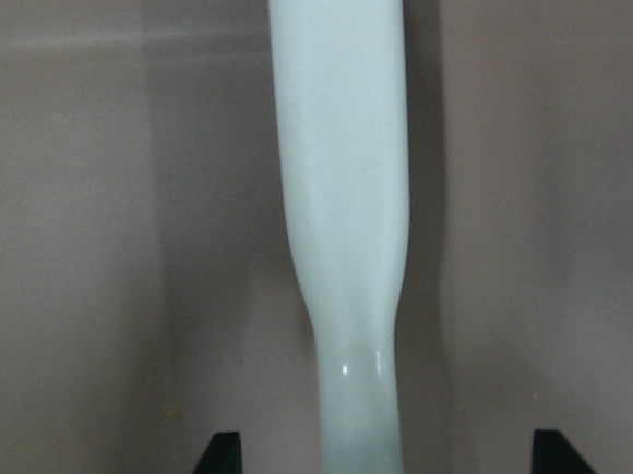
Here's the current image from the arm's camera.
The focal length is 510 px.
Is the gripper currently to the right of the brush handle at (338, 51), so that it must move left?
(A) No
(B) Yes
B

